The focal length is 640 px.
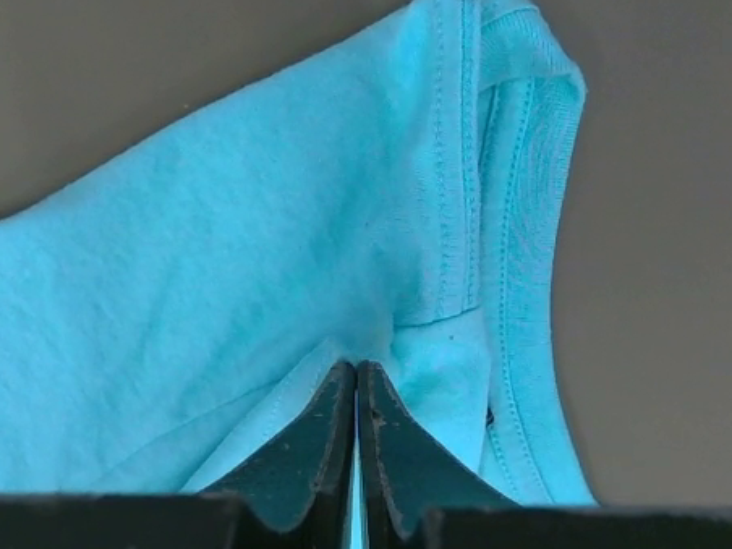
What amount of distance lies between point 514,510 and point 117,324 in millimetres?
167

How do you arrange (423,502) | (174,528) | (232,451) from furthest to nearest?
(232,451)
(423,502)
(174,528)

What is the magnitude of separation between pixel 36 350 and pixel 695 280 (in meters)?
0.190

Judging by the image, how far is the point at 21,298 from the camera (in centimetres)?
17.9

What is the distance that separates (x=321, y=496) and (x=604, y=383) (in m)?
0.135

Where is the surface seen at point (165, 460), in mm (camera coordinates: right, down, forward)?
(-60, 56, 188)

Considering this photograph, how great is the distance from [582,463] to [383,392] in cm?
10.2

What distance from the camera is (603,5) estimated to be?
0.525 ft

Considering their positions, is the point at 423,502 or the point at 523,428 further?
the point at 523,428

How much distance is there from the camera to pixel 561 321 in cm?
18.1

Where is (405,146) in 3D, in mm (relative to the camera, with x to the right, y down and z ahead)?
(10, -31, 157)

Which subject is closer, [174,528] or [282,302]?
[174,528]

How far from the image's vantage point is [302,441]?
9.6 cm

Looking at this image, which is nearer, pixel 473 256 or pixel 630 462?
pixel 473 256

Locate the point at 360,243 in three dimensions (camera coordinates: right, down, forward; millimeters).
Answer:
(-1, -8, 167)

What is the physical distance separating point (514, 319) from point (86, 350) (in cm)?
12.3

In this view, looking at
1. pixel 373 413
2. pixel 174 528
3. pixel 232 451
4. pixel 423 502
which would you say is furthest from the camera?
pixel 232 451

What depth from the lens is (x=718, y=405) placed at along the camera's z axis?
18.7 centimetres

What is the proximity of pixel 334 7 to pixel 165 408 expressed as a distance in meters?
0.121

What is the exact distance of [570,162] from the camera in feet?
0.557

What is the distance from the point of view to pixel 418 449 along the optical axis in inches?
3.66

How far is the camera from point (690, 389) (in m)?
0.186

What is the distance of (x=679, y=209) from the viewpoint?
0.172m
